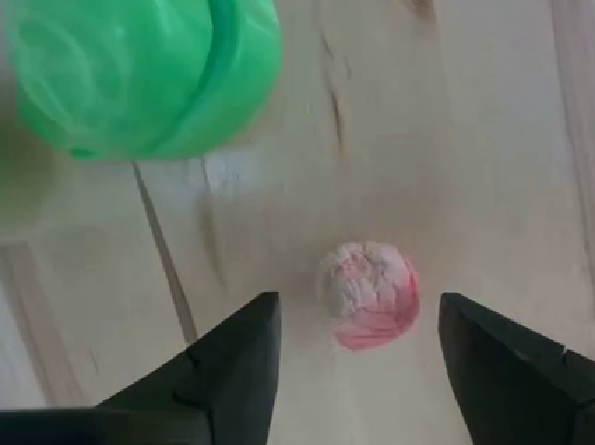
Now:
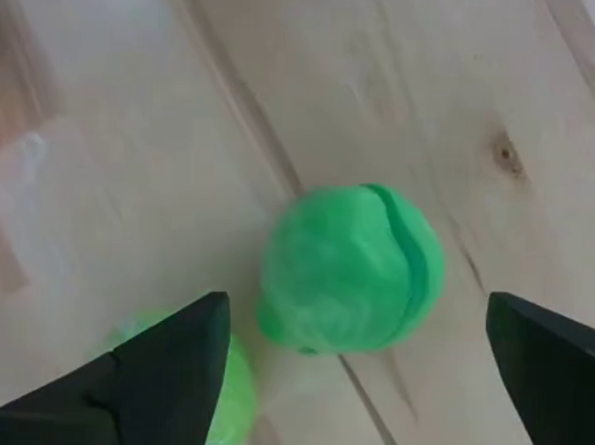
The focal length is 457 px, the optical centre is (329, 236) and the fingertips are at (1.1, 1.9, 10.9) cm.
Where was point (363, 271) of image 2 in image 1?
[143, 18]
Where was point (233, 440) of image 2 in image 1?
out of view
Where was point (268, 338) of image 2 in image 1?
[32, 131]
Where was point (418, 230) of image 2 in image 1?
out of view
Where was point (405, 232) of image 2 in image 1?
out of view
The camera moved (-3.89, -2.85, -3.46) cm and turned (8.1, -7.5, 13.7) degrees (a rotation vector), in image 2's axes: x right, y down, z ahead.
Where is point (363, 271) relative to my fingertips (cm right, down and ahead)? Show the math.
Match in image 1: (143, 18)
Lens distortion: small
With the camera's turn undone = (143, 18) rotated by (-8.1, 7.5, -13.7) degrees = (182, 138)
Shift in x = 182 - 363 = -181 px
Pixels from centre = 182 - 329 = -147 px
Depth = (focal length * move right - pixels from centre * move ahead) / shift = (457 * (-3.89) - (-147) * (-3.46)) / (-181) = (-1777.73 - 508.62) / (-181) = -2286.35 / (-181) = 12.6 cm
Right of the camera = (x - centre x) * depth / focal length = (363 - 329) * 12.6 / 457 = 0.9 cm
Down from the camera = (y - centre y) * depth / focal length = (271 - 236) * 12.6 / 457 = 1.0 cm
From the fingertips = (right, down, depth) - fingertips = (0.9, 1.0, 12.6) - (1.1, 1.9, 10.9) = (-0.2, -0.9, 1.7) cm
Between the fingers? no
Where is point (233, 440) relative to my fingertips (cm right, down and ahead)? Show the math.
Match in image 1: out of view, so can't triangulate
Depth ~ 12.8 cm
Right of the camera = (x - centre x) * depth / focal length = (233 - 329) * 12.8 / 457 = -2.7 cm
Down from the camera = (y - centre y) * depth / focal length = (440 - 236) * 12.8 / 457 = 5.7 cm
From the fingertips = (right, down, depth) - fingertips = (-2.7, 5.7, 12.8) - (1.1, 1.9, 10.9) = (-3.8, 3.8, 1.9) cm
Between the fingers? no
